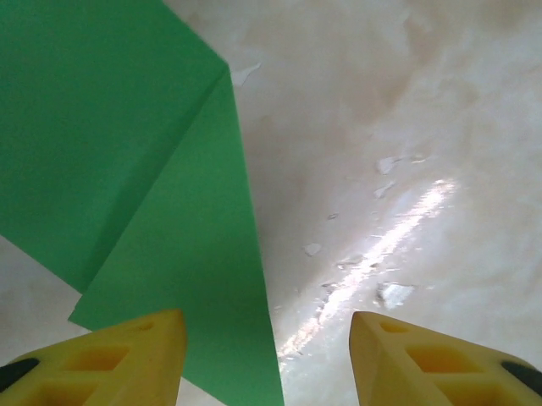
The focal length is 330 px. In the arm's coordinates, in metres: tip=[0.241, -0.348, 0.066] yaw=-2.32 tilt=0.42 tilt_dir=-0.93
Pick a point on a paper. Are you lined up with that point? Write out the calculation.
Paper: at (124, 194)
Spot straight below the gripper: (258, 280)
Offset right in the picture ~ -0.055 m
Offset up in the picture ~ 0.037 m
Picture right, in the arm's axes = (cos(yaw), sin(yaw)) = (cos(-2.32), sin(-2.32)) = (-0.681, -0.732)
Picture up, in the arm's axes = (-sin(yaw), cos(yaw)) = (0.732, -0.681)
Move = offset right * picture right + offset up * picture up = -0.055 * (-0.681, -0.732) + 0.037 * (0.732, -0.681) = (0.065, 0.015) m
Goal = tip + move = (0.241, -0.348) + (0.065, 0.015) = (0.306, -0.333) m
Length of the move = sqrt(0.065**2 + 0.015**2) = 0.067 m
Lined up (within 0.02 m)? 0.067 >= 0.02, so no
